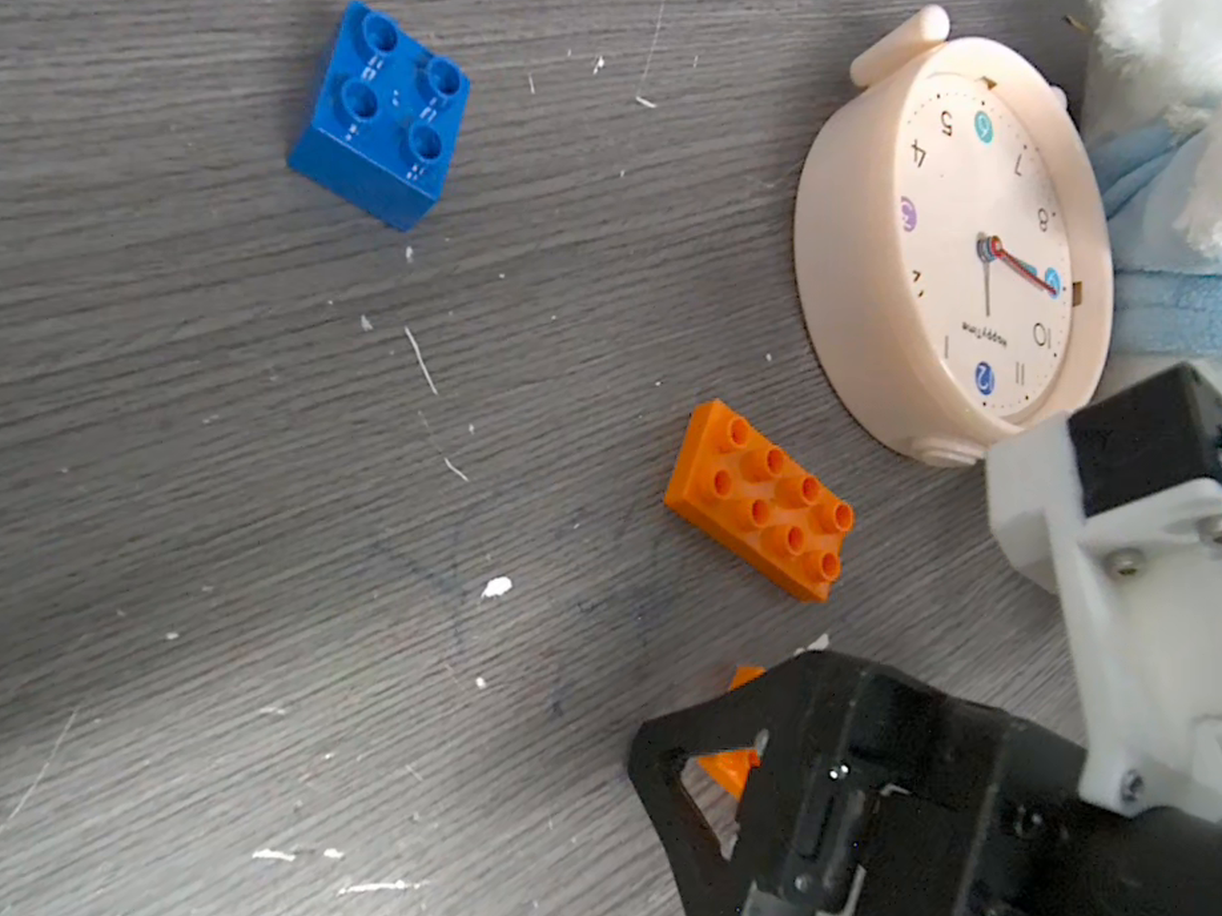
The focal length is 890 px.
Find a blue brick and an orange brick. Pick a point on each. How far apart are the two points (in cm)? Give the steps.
Blue brick: pixel (388, 108), depth ~ 20.0 cm
Orange brick: pixel (742, 491), depth ~ 26.1 cm
Gap in the image plane ~ 12.2 cm
Depth gap = 26.1 - 20.0 = 6.1 cm
Total distance = sqrt(gap in the image plane**2 + depth gap**2) = sqrt(12.2**2 + 6.1**2) = 13.6 cm
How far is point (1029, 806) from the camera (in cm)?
16.5
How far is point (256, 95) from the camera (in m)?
0.20
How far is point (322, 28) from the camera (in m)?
0.21
